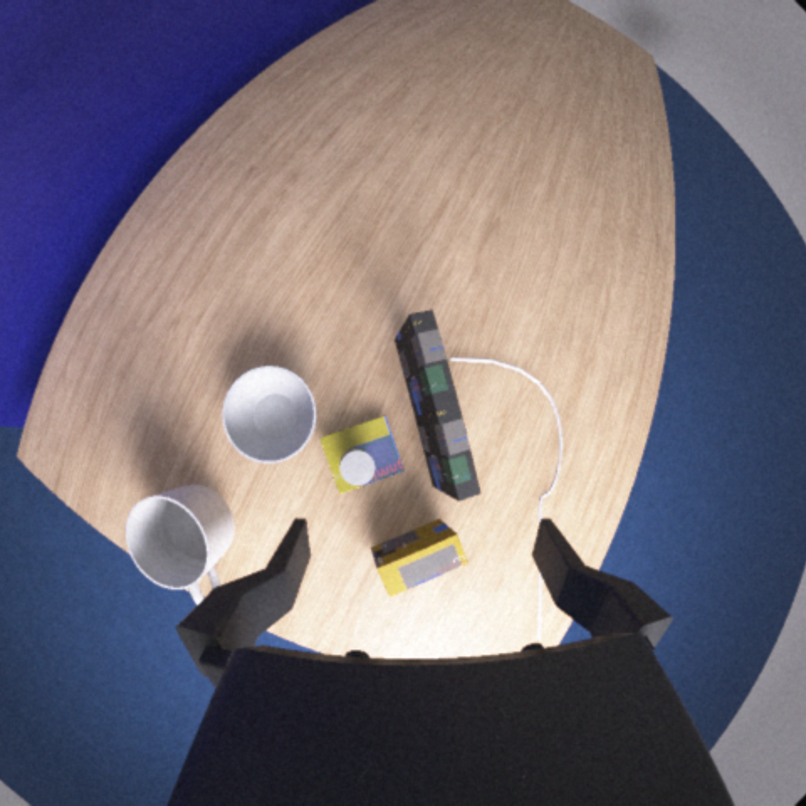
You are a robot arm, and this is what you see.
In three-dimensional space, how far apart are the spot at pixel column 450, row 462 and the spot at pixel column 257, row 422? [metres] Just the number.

0.185

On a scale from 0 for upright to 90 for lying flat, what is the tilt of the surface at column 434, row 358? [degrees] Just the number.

89

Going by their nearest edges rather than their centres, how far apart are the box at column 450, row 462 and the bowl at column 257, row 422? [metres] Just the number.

0.089

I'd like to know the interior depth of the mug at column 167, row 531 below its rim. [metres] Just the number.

0.072

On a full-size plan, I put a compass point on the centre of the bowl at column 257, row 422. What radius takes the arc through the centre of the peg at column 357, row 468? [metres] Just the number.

0.088

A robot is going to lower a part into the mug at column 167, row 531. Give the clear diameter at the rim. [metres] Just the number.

0.077

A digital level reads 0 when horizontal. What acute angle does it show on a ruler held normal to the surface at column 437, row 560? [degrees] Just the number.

90

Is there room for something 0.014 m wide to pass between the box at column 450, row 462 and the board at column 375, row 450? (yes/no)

yes

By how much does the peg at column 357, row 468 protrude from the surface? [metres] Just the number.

0.047

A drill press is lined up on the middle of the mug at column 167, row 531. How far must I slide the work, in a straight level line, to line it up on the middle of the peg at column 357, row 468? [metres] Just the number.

0.173

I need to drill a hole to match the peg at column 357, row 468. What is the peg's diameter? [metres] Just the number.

0.028

